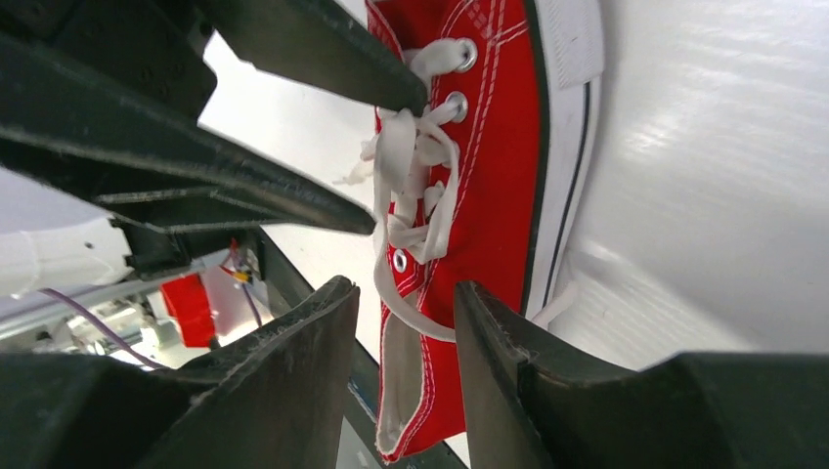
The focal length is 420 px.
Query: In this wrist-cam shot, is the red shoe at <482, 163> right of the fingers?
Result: yes
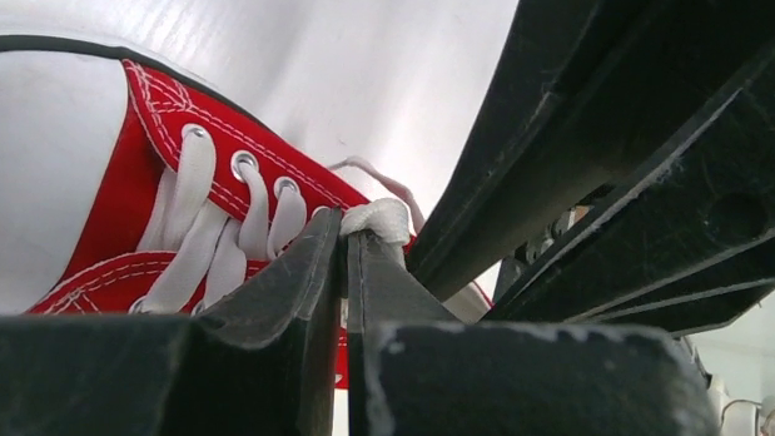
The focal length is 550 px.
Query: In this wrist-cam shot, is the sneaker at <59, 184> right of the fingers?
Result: no
